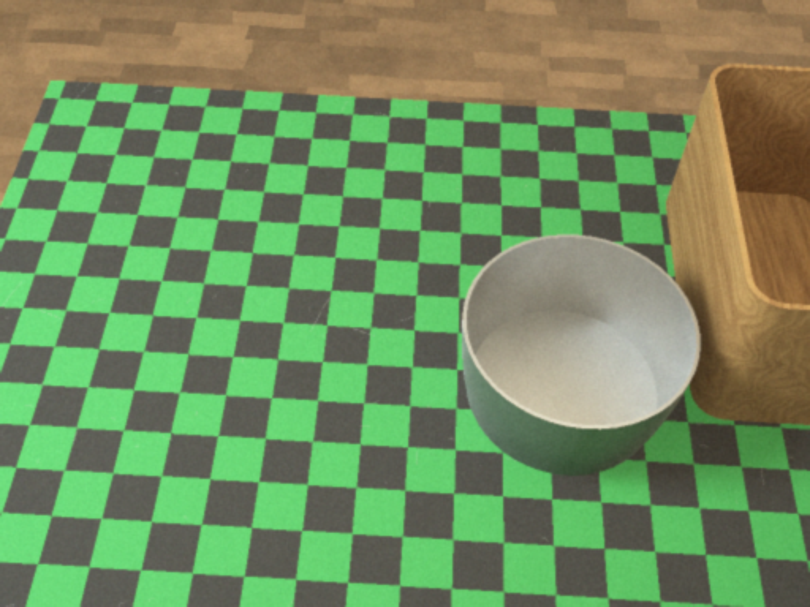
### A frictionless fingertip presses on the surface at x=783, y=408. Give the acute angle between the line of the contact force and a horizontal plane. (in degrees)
0

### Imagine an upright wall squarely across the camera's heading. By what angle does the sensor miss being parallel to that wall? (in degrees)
54

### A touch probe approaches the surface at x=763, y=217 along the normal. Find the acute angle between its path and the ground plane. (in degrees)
90

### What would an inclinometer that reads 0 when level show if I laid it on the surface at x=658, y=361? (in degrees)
81

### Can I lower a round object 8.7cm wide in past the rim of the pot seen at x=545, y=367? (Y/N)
Y

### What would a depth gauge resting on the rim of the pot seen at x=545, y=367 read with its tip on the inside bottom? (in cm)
6.5

